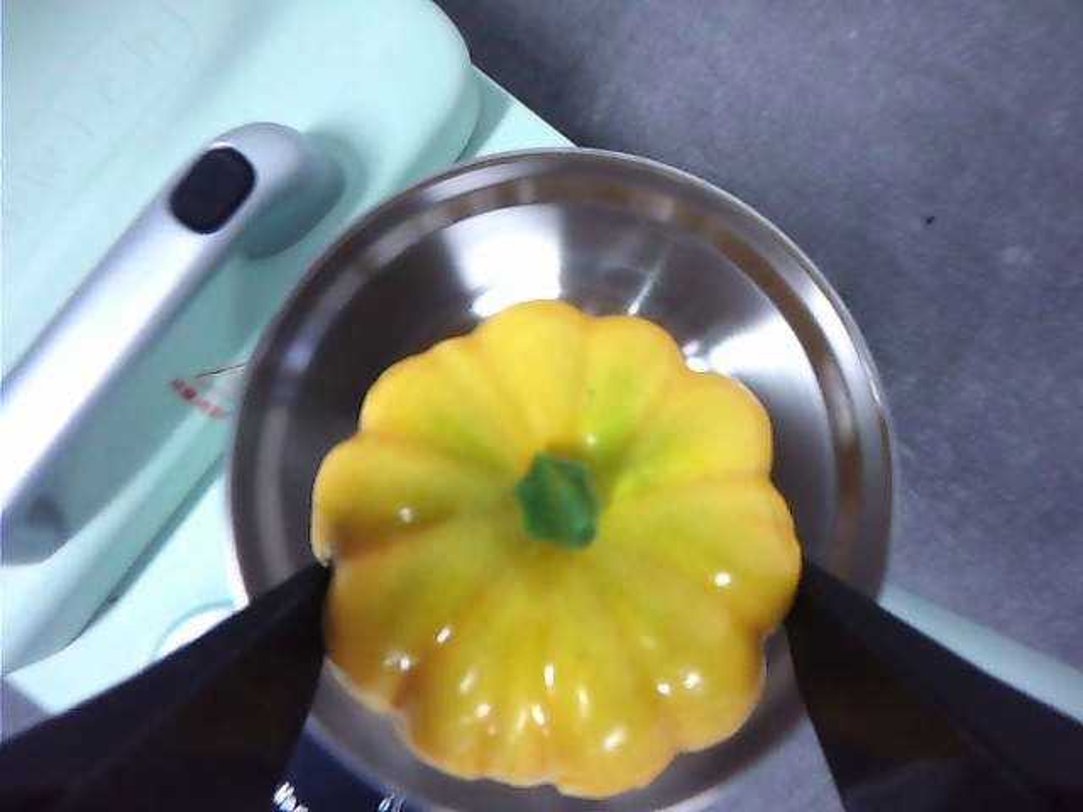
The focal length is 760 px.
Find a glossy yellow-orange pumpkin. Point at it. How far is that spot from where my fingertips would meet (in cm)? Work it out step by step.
Where the fingertips would meet: at (561, 586), depth ≈ 12.3 cm
Glossy yellow-orange pumpkin: at (554, 528), depth ≈ 10.1 cm
Ahead = object depth − fingertip depth = 10.1 − 12.3 = -2.2 cm
Right of the fingertips ≈ -0.1 cm
Down from the fingertips ≈ -1.3 cm
Distance = √(ahead² + right² + down²) = √((-2.2)² + (-0.1)² + (-1.3)²) = 2.6 cm
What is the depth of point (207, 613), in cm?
25.6
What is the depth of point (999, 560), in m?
0.324
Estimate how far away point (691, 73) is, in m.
0.328
